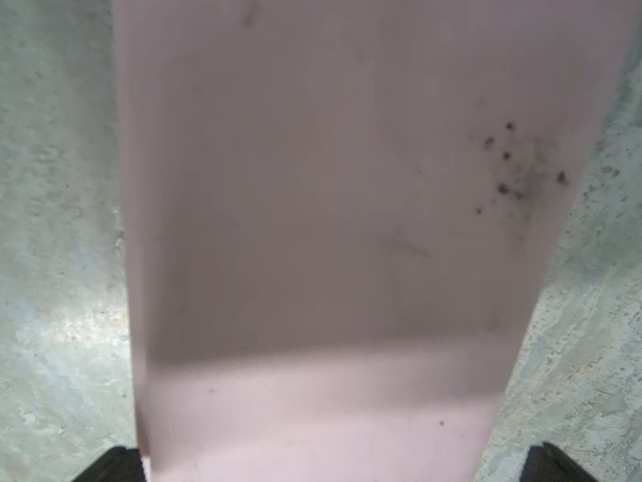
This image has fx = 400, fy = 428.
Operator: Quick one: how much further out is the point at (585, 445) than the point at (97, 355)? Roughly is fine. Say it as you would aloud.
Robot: twenty-six millimetres
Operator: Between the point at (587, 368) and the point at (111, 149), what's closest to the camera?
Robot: the point at (111, 149)
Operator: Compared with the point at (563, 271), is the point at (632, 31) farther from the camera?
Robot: no
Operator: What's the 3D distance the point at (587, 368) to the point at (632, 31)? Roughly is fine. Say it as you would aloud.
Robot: ninety-six millimetres
